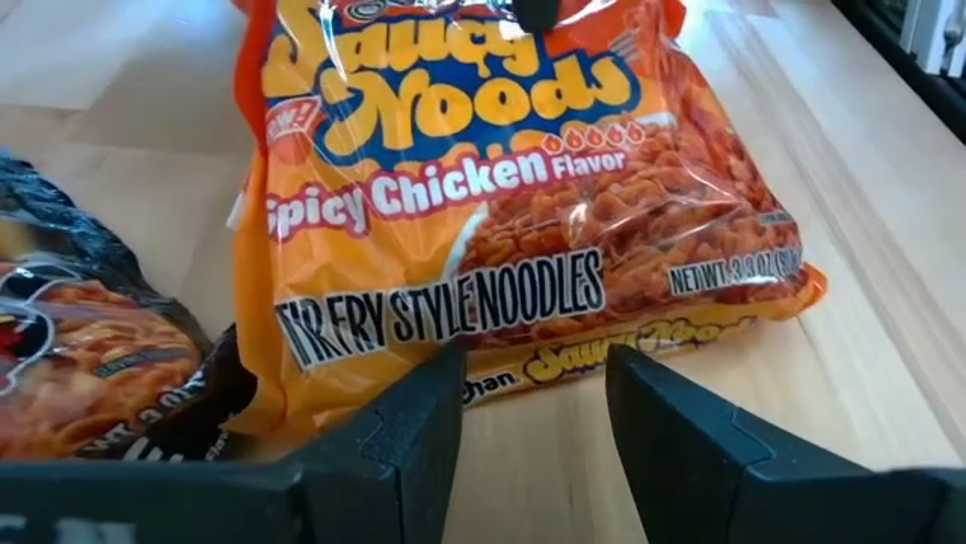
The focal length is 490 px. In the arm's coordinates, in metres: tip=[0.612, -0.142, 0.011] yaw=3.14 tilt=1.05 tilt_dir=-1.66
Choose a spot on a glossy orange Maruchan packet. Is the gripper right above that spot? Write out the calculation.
Glossy orange Maruchan packet: pixel (507, 198)
Where the gripper would land: (532, 362)
Error right in the picture ≈ -0.011 m
Error up in the picture ≈ 0.020 m
Picture right, in the arm's axes = (cos(yaw), sin(yaw)) = (cos(3.14), sin(3.14)) = (-1.000, 0.002)
Picture up, in the arm's axes = (-sin(yaw), cos(yaw)) = (-0.002, -1.000)
Move = error right × picture right + error up × picture up = -0.011 × (-1.000, 0.002) + 0.020 × (-0.002, -1.000) = (0.011, -0.020) m
Target = tip + move = (0.612, -0.142) + (0.011, -0.020) = (0.623, -0.162) m
Length of the move = √(0.011² + (-0.020)²) = 0.023 m
Lined up (within 0.02 m)? 0.023 ≥ 0.02, so no
